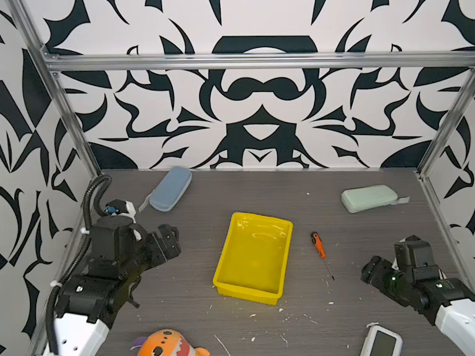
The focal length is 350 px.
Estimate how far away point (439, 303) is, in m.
0.563
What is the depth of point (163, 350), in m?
0.753
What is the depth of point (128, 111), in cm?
110.0
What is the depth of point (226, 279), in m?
0.952
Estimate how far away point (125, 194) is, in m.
1.175
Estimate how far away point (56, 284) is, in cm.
51.7
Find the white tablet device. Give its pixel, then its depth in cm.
(380, 350), 80.3 cm
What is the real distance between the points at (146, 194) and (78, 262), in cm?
60.6
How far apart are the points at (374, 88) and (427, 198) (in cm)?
43.1
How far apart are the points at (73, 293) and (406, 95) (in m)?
1.042
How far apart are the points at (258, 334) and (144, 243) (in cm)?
39.9
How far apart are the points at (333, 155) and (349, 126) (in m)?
0.123
